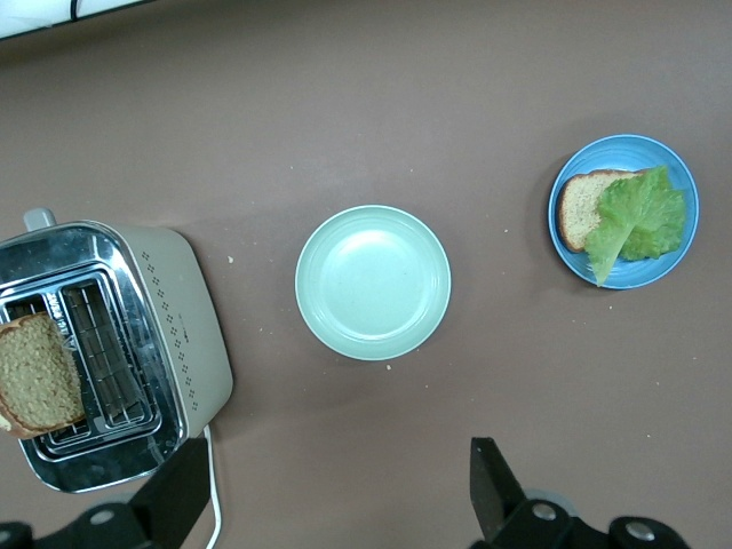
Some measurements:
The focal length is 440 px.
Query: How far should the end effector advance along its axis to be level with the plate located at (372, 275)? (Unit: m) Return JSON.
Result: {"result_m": 0.424}
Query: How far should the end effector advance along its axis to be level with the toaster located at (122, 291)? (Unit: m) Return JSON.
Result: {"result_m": 0.243}
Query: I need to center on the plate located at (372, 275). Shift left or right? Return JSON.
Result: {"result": "right"}
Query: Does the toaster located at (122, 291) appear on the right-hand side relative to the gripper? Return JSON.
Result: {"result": false}
